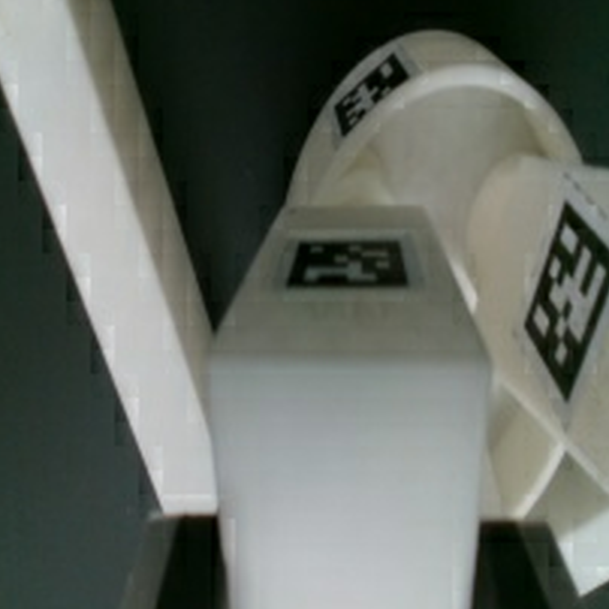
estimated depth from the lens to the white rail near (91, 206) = 5.1 inches
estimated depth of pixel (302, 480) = 2.6 inches
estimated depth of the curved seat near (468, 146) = 5.9 inches
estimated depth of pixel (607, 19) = 6.1 inches
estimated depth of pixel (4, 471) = 7.2 inches
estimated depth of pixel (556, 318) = 4.4 inches
